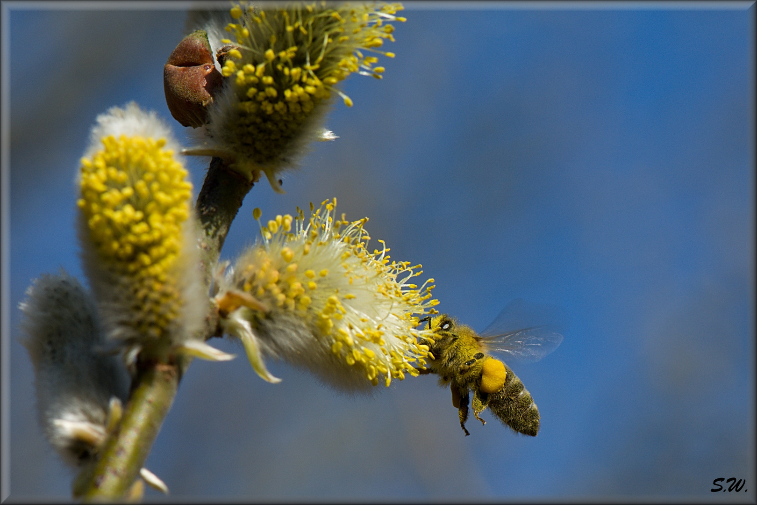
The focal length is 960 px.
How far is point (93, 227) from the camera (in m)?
0.068
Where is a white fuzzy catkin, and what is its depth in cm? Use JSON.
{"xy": [326, 303], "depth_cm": 7.9}
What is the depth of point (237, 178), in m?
0.079
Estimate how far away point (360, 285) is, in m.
0.082
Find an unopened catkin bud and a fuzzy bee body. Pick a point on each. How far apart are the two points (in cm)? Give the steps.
Unopened catkin bud: pixel (70, 366), depth ~ 7.1 cm
Fuzzy bee body: pixel (489, 371), depth ~ 9.1 cm
Gap across the image ~ 3.3 cm
Depth gap = 9.1 - 7.1 = 2.0 cm
Straight-line distance = sqrt(gap across the image**2 + depth gap**2) = sqrt(3.3**2 + 2.0**2) = 3.9 cm
